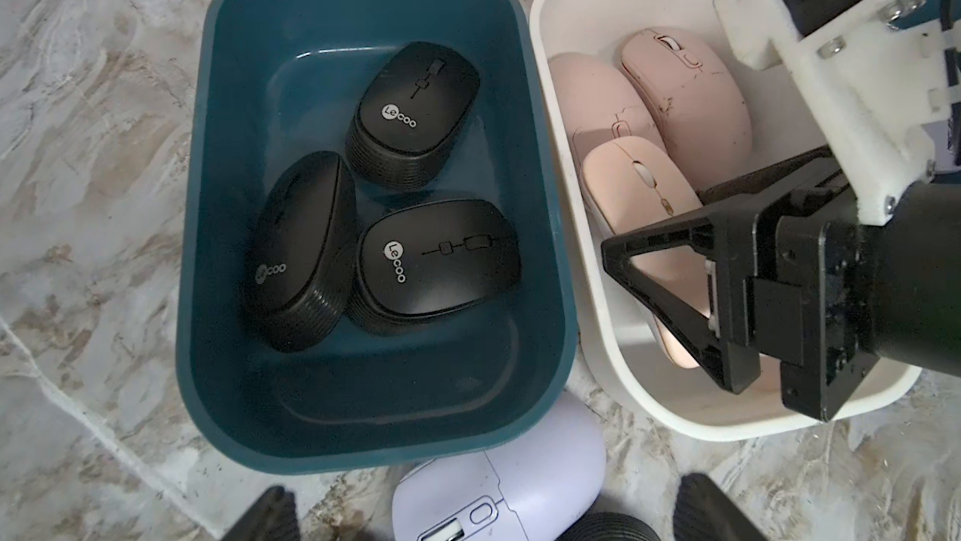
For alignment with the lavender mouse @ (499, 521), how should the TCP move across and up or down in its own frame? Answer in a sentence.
In the gripper's own frame, pointing the fingers straight at the lavender mouse @ (499, 521) calls for a shift of 0.009 m to the right and 0.119 m down.
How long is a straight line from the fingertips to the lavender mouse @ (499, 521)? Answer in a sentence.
Distance from the claw tips to the lavender mouse @ (499, 521) is estimated at 0.143 m.
